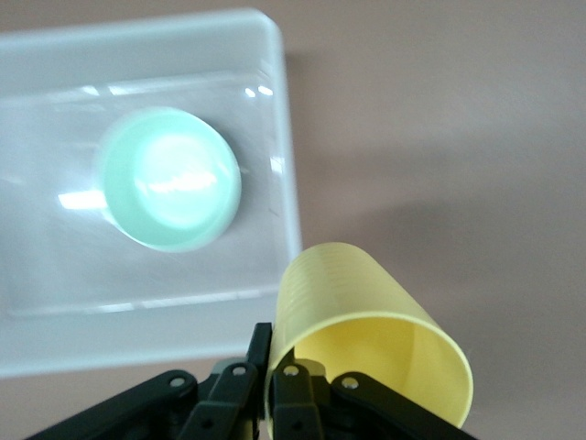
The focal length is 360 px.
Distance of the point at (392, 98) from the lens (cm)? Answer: 33.8 cm.
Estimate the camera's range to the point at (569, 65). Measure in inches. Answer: 13.3 in.
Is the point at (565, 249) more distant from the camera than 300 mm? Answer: Yes.
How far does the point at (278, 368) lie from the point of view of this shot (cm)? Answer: 12.1 cm.
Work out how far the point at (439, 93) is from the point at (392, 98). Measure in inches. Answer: 1.8 in.
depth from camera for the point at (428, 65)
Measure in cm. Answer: 33.5 cm.
